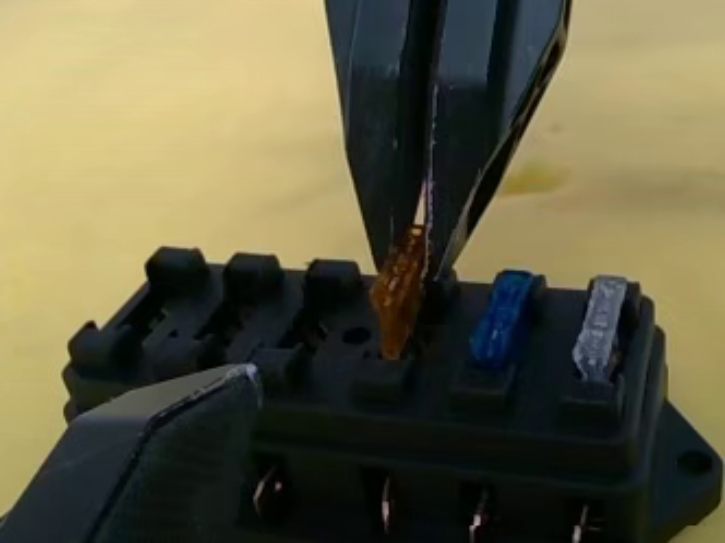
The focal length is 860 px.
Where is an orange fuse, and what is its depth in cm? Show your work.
Position in the image: (402, 293)
Edge pixels: (388, 359), (404, 233)
Size in pixels = sqrt((404 - 388)**2 + (359 - 233)**2) = 127 px
True size ~ 1.9 cm
Distance = focal length * true size / size in pixels = 860 * 1.9 / 127 = 12.9 cm
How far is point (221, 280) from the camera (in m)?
0.146
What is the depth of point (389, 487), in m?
0.126
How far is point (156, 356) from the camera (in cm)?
13.3
